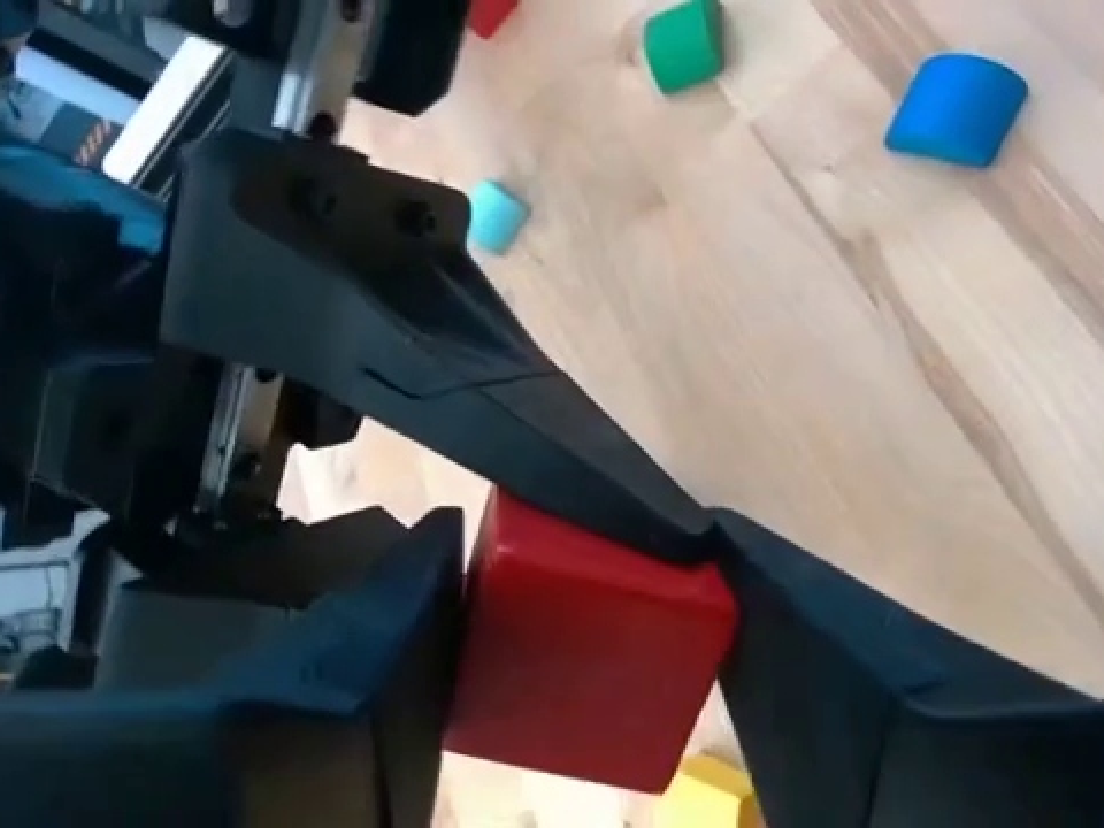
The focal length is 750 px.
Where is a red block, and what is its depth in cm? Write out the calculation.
Position in the image: (596, 622)
Endpoints: (470, 620), (713, 681)
Span in the image = √((713 - 470)² + (681 - 620)²) = 251 px
Physical span ≈ 3.0 cm
Depth = focal length × physical span / span in the image = 750 × 3.0 / 251 = 9.0 cm
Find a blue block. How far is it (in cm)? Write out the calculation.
Position in the image: (964, 95)
Endpoints: (908, 87), (1003, 134)
Span in the image = √((1003 - 908)² + (134 - 87)²) = 106 px
Physical span ≈ 3.6 cm
Depth = focal length × physical span / span in the image = 750 × 3.6 / 106 = 25.5 cm
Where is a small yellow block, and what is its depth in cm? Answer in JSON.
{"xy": [721, 792], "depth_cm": 25.9}
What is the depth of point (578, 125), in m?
0.38
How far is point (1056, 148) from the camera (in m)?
0.25
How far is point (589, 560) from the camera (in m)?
0.09
